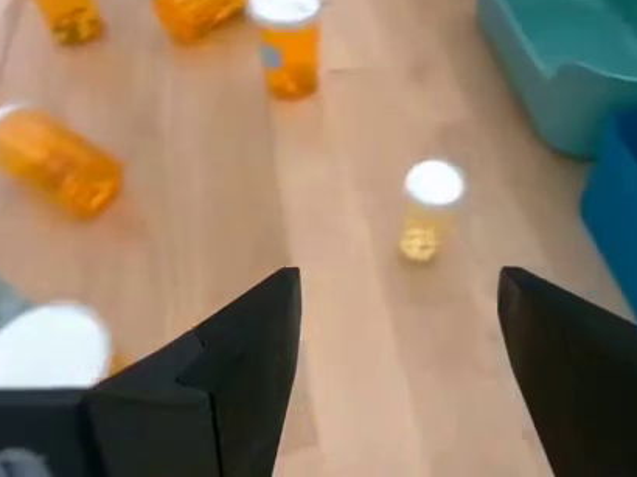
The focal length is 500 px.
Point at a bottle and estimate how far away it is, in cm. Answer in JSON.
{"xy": [28, 145], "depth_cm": 27.6}
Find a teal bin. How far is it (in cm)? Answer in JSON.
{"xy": [625, 19], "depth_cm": 40.0}
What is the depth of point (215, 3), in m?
0.38
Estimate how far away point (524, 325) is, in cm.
9.2
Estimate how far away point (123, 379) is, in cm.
5.9
